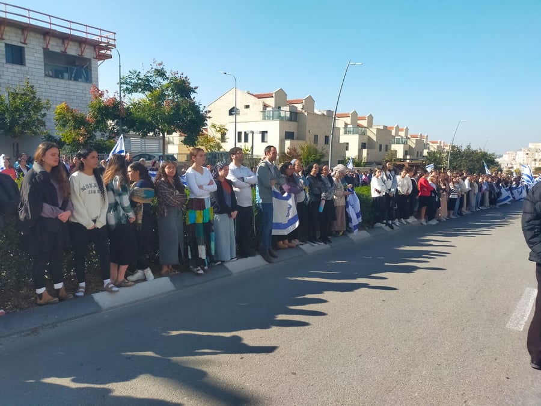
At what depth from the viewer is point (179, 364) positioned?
3.82 m

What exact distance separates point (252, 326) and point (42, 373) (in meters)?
2.13

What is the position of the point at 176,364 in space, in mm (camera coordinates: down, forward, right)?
(1503, 3805, -874)

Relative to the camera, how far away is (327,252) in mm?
8992

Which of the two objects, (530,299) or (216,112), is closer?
(530,299)

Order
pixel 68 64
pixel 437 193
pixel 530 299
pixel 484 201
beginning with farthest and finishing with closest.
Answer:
pixel 68 64
pixel 484 201
pixel 437 193
pixel 530 299

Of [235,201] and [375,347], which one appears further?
[235,201]

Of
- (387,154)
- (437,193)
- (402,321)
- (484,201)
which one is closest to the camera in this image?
(402,321)

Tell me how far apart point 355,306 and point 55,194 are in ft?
13.2

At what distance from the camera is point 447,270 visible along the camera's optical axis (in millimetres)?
7629

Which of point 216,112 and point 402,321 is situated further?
point 216,112

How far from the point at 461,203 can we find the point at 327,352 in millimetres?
16529

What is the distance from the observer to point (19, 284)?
16.2 ft

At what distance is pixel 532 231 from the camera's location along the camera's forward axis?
154 inches

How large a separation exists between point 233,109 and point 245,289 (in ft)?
172

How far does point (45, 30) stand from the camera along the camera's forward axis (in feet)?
95.4

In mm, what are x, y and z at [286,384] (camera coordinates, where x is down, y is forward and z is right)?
(1549, 3492, 136)

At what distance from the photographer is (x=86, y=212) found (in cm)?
510

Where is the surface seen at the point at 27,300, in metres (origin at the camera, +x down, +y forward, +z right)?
(1.17, 4.90, -2.90)

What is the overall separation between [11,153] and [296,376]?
97.3 ft

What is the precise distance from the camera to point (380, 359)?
398 centimetres

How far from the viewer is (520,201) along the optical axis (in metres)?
29.2

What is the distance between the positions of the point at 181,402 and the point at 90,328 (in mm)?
1933
